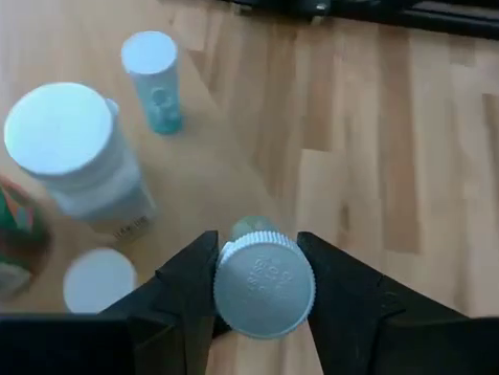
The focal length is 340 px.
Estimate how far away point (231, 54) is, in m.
0.416
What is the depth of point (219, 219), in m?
0.197
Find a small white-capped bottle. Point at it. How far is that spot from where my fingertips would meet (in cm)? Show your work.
Where the fingertips would meet: at (263, 248), depth: about 11.0 cm
Small white-capped bottle: at (264, 283), depth: about 8.4 cm
Forward = object depth - fingertip depth = 8.4 - 11.0 = -2.6 cm
Right of the fingertips: about -0.2 cm
Down from the fingertips: about 0.4 cm
Total distance = sqrt(forward^2 + right^2 + down^2) = sqrt((-2.6)^2 + (-0.2)^2 + 0.4^2) = 2.6 cm
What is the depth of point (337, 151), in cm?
38.0
